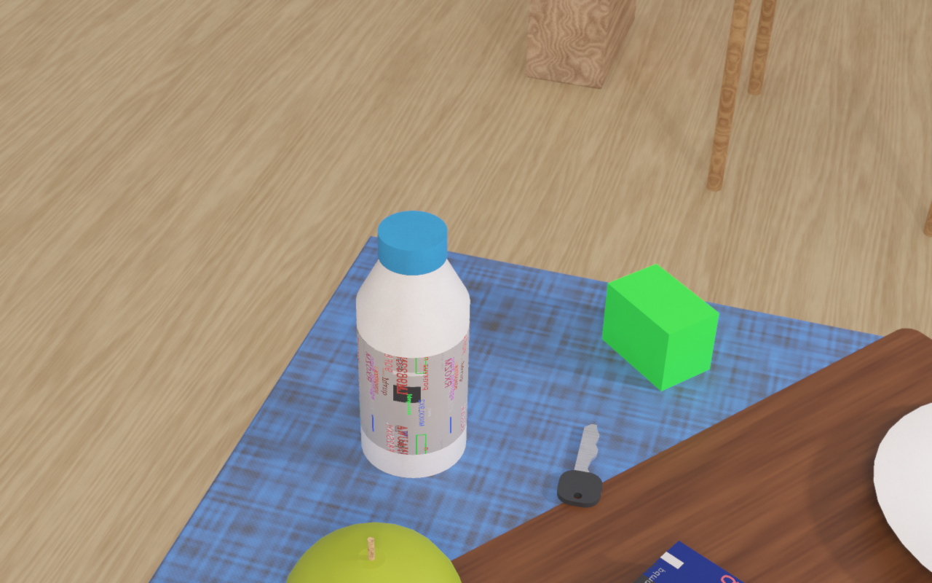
(1) Roughly how far is the key at pixel column 581, row 474 from the block at pixel column 659, row 326 in the actual scene?
Options: 2 inches | 3 inches
Solution: 3 inches
(2) distance from camera to the bottle at pixel column 413, row 350?
Options: 23 inches | 124 inches | 71 inches | 40 inches
Solution: 23 inches
(3) Is the gap between the camera and the block at pixel column 659, row 326 smaller than 10 inches?
Options: Yes | No
Solution: No
(4) Depth check: is the key at pixel column 581, row 474 in front of the spot at column 226, row 23 from the camera's point of view?
Options: Yes | No
Solution: Yes
(5) What's the distance between the spot at column 818, row 154 and the bottle at pixel column 413, row 350?
Options: 82 inches | 166 inches
Solution: 82 inches
(6) The spot at column 186, row 107 — depth?
Options: 163 inches | 103 inches
Solution: 103 inches
